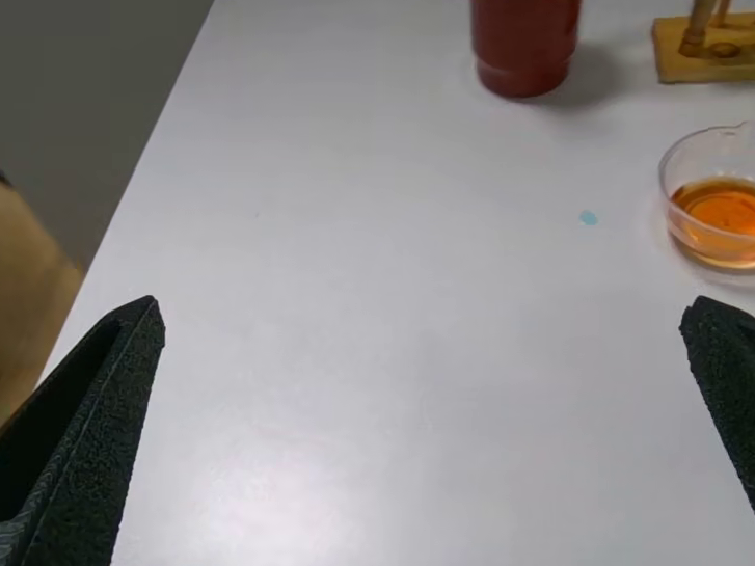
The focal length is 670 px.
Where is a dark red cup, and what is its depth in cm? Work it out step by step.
Position in the image: (526, 61)
Edges: (473, 33), (576, 33)
Size in pixels = 576 - 473 = 103 px
Real size ≈ 7.1 cm
Depth = focal length · real size / size in pixels = 670 · 7.1 / 103 = 46.2 cm
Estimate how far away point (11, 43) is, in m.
0.788
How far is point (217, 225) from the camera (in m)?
0.464
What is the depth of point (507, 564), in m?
0.312
